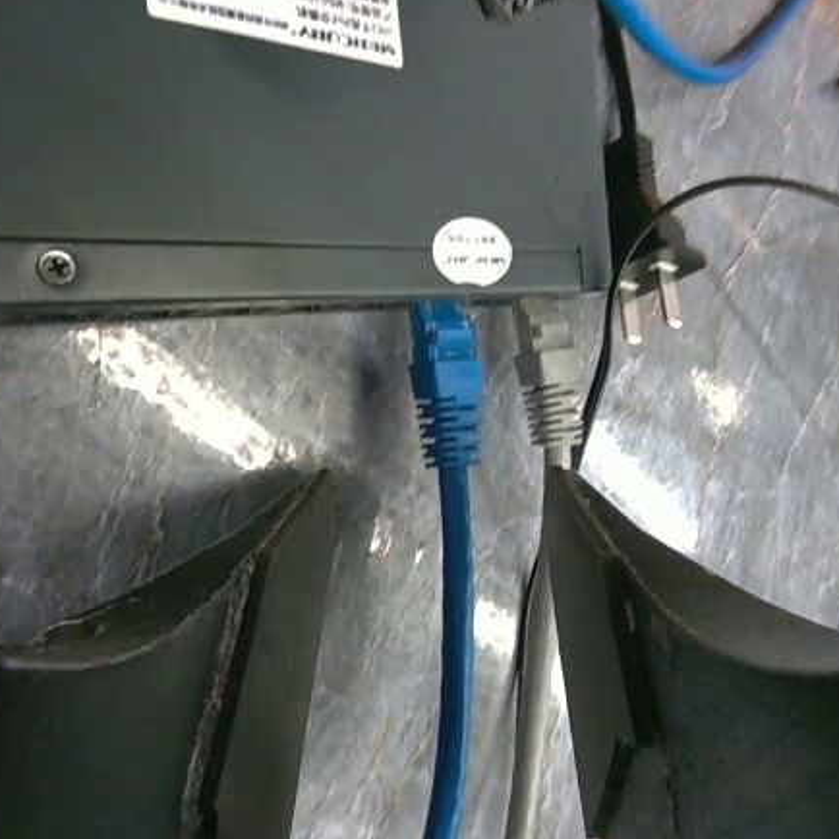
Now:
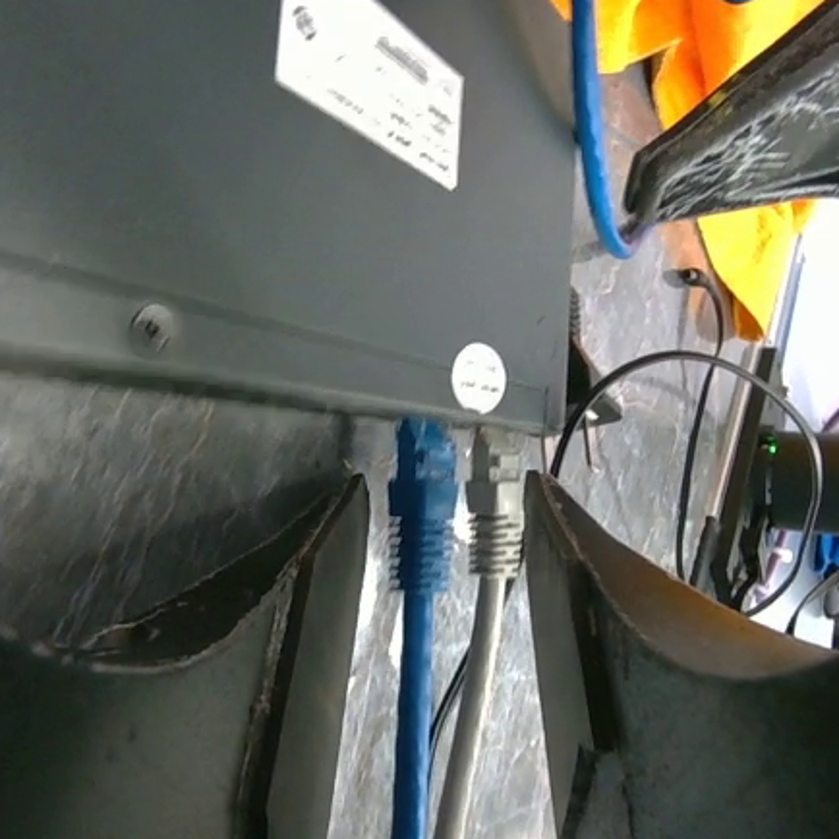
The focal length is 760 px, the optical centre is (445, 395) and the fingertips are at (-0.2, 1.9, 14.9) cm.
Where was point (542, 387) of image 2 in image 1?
[570, 248]
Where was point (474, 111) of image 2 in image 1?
out of view
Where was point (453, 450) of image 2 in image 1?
[471, 328]
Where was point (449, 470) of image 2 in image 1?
[470, 348]
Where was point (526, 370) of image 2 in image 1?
[543, 233]
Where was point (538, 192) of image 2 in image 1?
[531, 45]
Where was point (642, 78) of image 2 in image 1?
out of view
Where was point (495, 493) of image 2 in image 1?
[540, 363]
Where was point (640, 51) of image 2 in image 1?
out of view
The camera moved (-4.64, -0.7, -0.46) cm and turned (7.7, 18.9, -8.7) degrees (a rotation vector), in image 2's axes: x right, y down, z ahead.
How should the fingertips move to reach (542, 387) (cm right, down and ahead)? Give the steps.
Match in image 1: (570, 248)
Lens distortion: small
With the camera's turn undone = (570, 248) rotated by (-7.7, -18.9, 8.7) degrees = (330, 354)
Parallax in x = 330 - 542 = -212 px
Pixels from centre = 330 - 445 = -115 px
Depth = (focal length * move right - pixels from centre * move ahead) / parallax = (760 * (-4.64) - (-115) * (-0.46)) / (-212) = (-3526.4 - 52.9) / (-212) = -3579.3 / (-212) = 16.9 cm
Right of the camera = (x - centre x) * depth / focal length = (542 - 445) * 16.9 / 760 = 2.2 cm
Down from the camera = (y - centre y) * depth / focal length = (387 - 395) * 16.9 / 760 = -0.2 cm
Offset = (right, down, depth) - fingertips = (2.2, -0.2, 16.9) - (-0.2, 1.9, 14.9) = (2.4, -2.1, 2.0) cm
Is that point where the fingertips would close? no
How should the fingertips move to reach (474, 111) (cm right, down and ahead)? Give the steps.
Match in image 1: out of view, so can't triangulate
Depth ~ 14.5 cm
Right of the camera = (x - centre x) * depth / focal length = (474 - 445) * 14.5 / 760 = 0.6 cm
Down from the camera = (y - centre y) * depth / focal length = (111 - 395) * 14.5 / 760 = -5.4 cm
Offset = (right, down, depth) - fingertips = (0.6, -5.4, 14.5) - (-0.2, 1.9, 14.9) = (0.8, -7.3, -0.4) cm
Is that point where the fingertips would close? no
